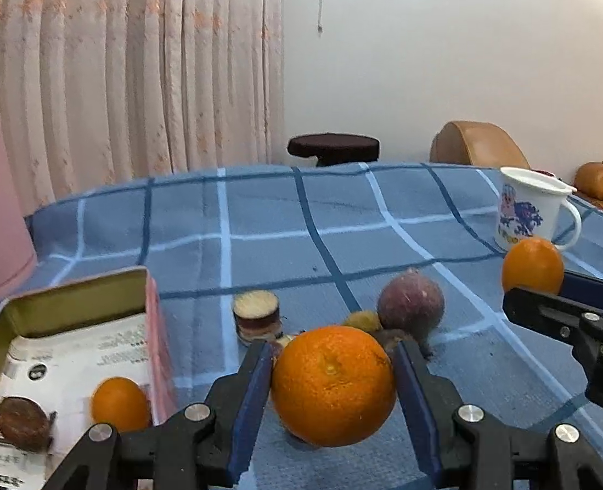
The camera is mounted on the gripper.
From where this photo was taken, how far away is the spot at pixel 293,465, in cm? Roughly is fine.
Roughly 15cm from the viewpoint.
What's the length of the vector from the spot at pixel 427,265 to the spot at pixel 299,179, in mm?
Close to 215mm.
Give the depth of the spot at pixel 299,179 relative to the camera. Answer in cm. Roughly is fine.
45cm from the camera.
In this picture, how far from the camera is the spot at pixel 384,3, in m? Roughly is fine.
Close to 1.99m.
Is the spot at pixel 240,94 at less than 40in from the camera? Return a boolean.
false
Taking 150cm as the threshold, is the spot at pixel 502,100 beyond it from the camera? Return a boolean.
true
